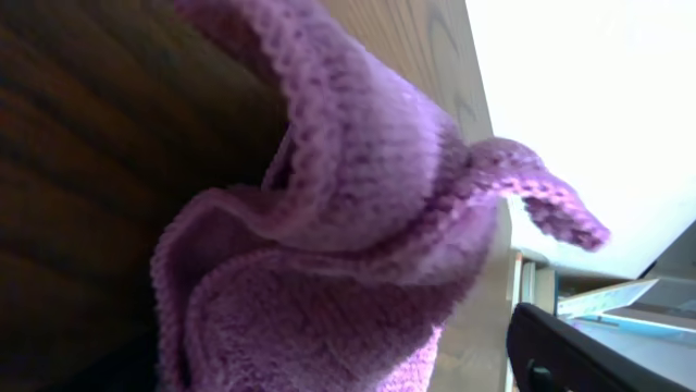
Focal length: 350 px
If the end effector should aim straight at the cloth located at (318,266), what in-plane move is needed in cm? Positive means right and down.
[-0.5, -2.8]
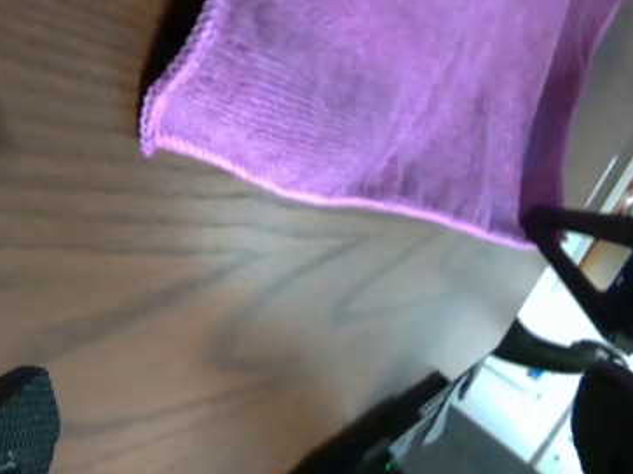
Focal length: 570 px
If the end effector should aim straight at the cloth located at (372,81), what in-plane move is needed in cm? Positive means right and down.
[+2.5, -1.7]
